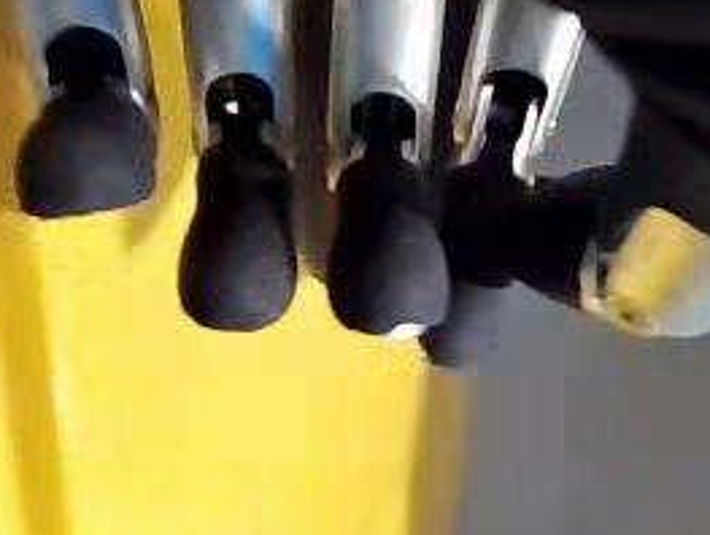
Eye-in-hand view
> Estimate the real-world distance between the spot at (687, 193) and the spot at (201, 452). (Unit: inches) A rough figure will do.
approximately 6 inches
> Depth estimate for the spot at (338, 90), please. (Unit: inches) A rough figure will do.
approximately 4 inches
> Now find how far the spot at (338, 90) is from the spot at (614, 355). (Unit: inches) A rough figure will do.
approximately 33 inches
> When you look at this photo, can you tell me which of the two, the spot at (201, 452) or the spot at (257, 36), is positioned farther away from the camera that took it?
the spot at (201, 452)
> Is the spot at (687, 193) or is the spot at (614, 355) the farther one from the camera?
the spot at (614, 355)
